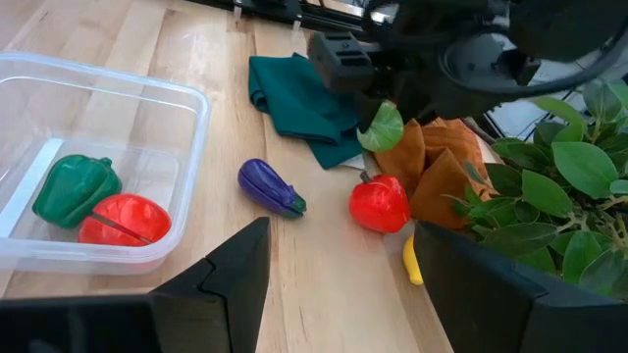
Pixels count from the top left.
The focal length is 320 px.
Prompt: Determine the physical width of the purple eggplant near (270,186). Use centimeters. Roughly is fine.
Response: I'd put it at 3 cm.

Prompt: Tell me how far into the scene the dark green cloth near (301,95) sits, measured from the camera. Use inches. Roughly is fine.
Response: About 17 in from the camera.

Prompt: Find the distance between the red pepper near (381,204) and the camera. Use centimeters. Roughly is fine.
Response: It's 31 cm away.

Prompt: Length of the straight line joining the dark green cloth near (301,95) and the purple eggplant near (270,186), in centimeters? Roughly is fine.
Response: approx 17 cm

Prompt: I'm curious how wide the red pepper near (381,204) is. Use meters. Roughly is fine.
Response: Looks like 0.06 m.

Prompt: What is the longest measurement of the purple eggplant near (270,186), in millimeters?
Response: Maybe 72 mm.

